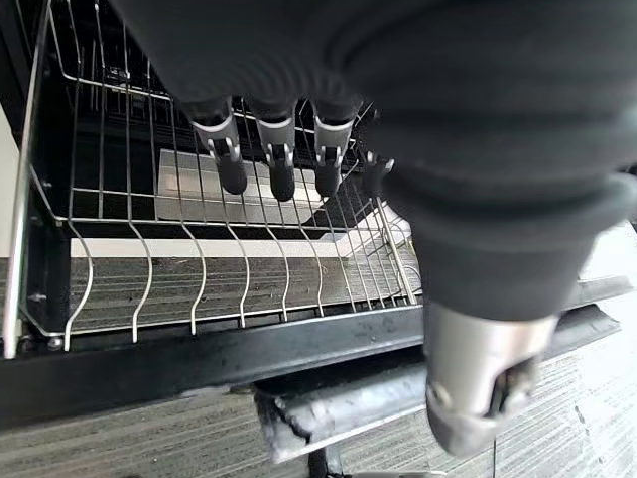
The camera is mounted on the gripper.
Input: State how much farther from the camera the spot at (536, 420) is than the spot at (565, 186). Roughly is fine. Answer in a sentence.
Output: The depth of the spot at (536, 420) exceeds that of the spot at (565, 186) by 950 mm.
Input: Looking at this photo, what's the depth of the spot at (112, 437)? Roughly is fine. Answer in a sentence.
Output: Looking through the camera, the spot at (112, 437) is about 537 mm away.
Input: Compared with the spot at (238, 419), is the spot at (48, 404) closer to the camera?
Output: yes
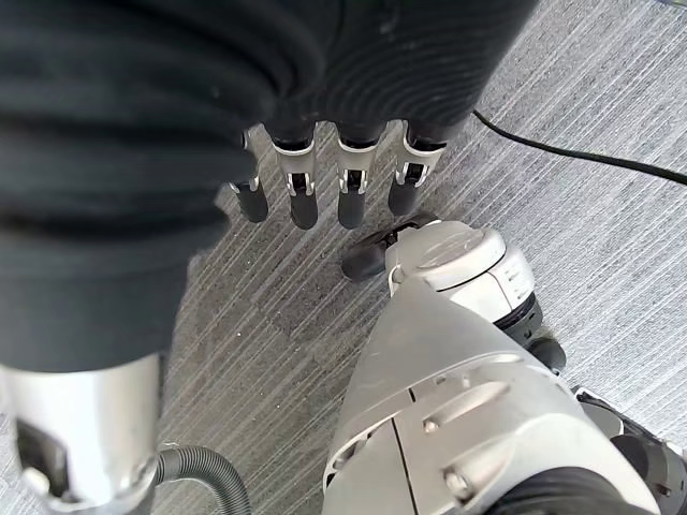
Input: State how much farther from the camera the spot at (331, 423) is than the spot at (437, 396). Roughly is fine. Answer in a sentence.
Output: The depth of the spot at (331, 423) exceeds that of the spot at (437, 396) by 563 mm.
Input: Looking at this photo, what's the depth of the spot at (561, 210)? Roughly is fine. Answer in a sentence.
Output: Looking through the camera, the spot at (561, 210) is about 558 mm away.
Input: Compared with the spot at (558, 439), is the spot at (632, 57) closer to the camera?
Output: no
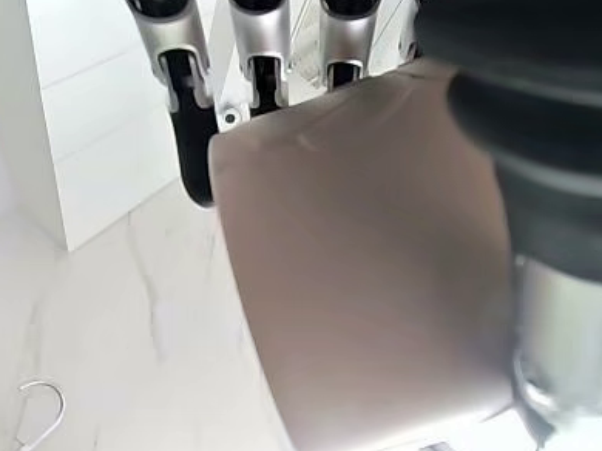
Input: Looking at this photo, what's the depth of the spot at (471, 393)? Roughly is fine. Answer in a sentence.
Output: Looking through the camera, the spot at (471, 393) is about 89 mm away.
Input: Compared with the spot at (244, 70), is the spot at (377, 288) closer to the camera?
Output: yes
